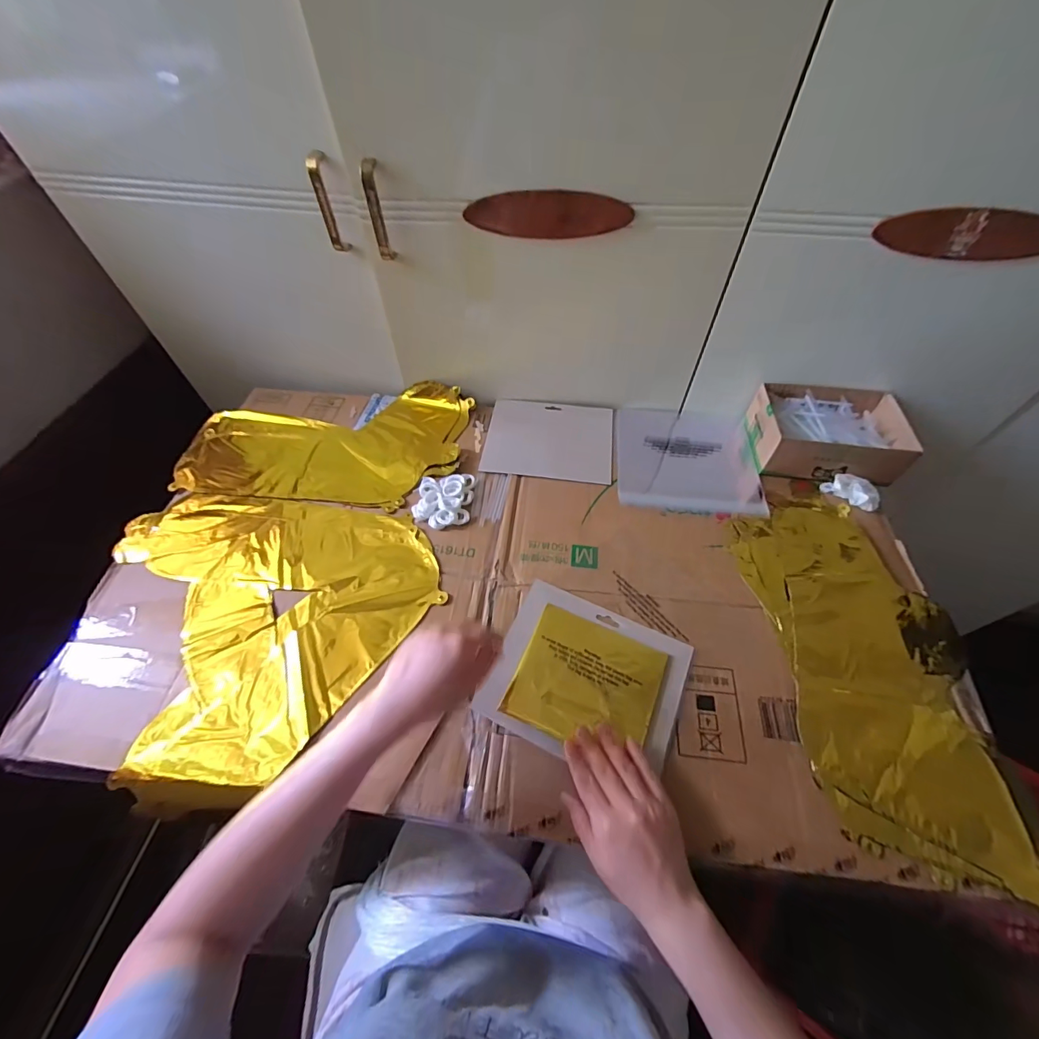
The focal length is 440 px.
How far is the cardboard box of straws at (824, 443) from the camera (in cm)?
63.1
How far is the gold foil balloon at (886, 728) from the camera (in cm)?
47.9
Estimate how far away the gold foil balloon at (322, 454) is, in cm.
67.0
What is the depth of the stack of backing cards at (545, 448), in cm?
68.5
